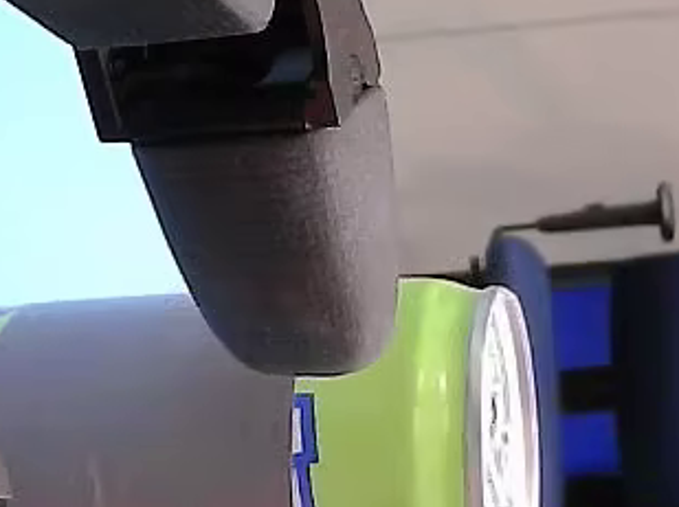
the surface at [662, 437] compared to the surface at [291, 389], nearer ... The surface at [291, 389]
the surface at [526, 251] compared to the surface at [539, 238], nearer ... The surface at [526, 251]
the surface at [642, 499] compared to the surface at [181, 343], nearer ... The surface at [181, 343]
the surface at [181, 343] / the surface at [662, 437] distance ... 2.3 m
